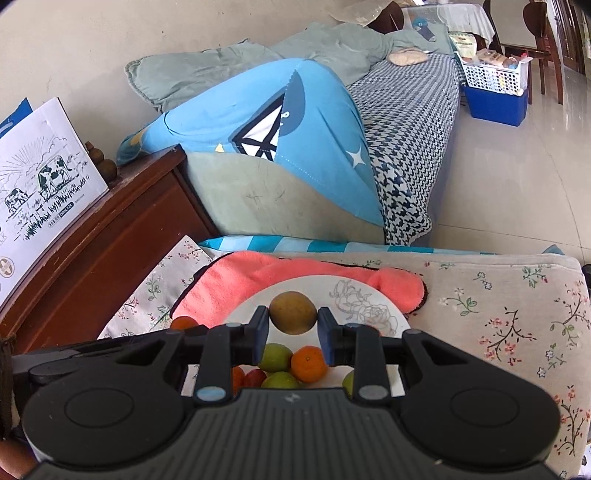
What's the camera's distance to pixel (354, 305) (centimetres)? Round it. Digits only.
24

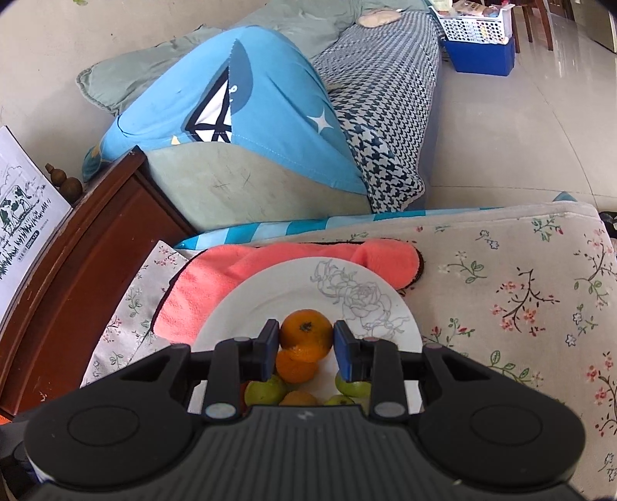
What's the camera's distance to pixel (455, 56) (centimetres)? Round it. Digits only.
106

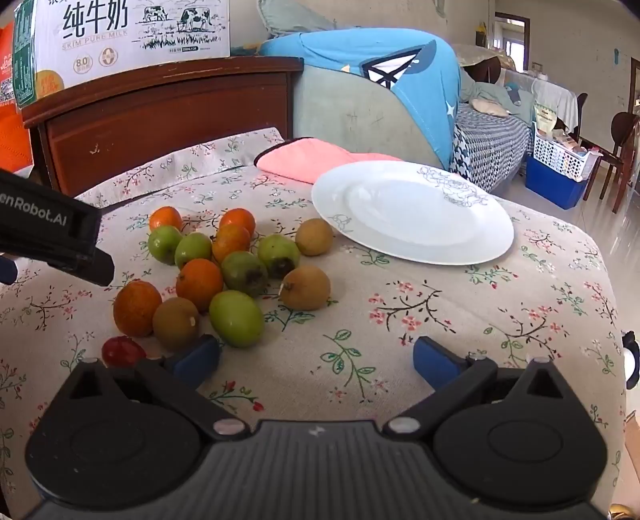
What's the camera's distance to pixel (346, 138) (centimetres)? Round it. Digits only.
50

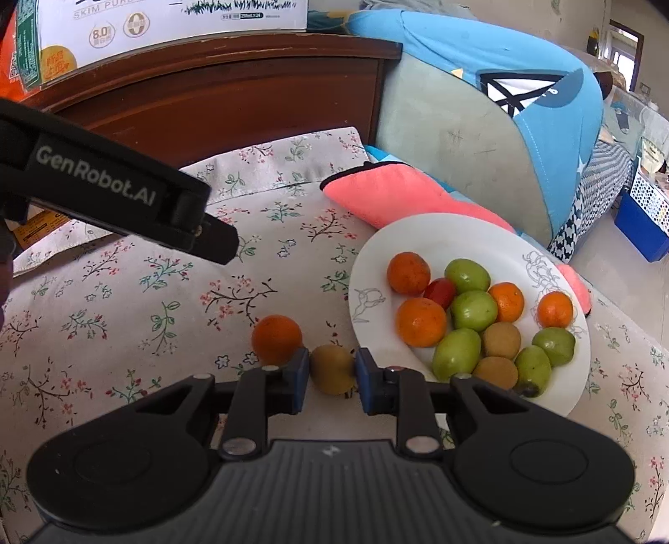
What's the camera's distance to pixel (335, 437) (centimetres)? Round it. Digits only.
15

